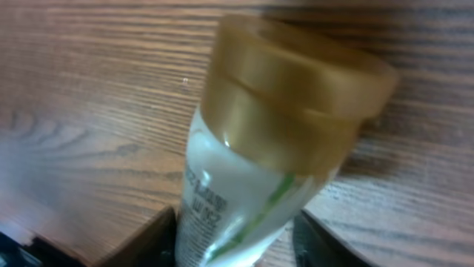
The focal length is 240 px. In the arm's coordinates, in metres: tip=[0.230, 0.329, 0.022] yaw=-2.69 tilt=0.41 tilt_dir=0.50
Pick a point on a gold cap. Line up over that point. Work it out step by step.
Gold cap: pixel (297, 87)
Going straight down, the gripper lands at: (234, 220)
Error right in the image ≈ 0.016 m
Error up in the image ≈ 0.053 m
Image right, in the arm's axes = (cos(yaw), sin(yaw)) = (cos(-2.69), sin(-2.69)) = (-0.900, -0.436)
Image up, in the arm's axes = (-sin(yaw), cos(yaw)) = (0.436, -0.900)
Move = error right × image right + error up × image up = 0.016 × (-0.900, -0.436) + 0.053 × (0.436, -0.900) = (0.009, -0.055) m
New position = tip + move = (0.230, 0.329) + (0.009, -0.055) = (0.239, 0.274) m
Length of the move = √(0.009² + (-0.055)²) = 0.056 m
Lined up before moving (within 0.02 m)? 0.056 ≥ 0.02, so no
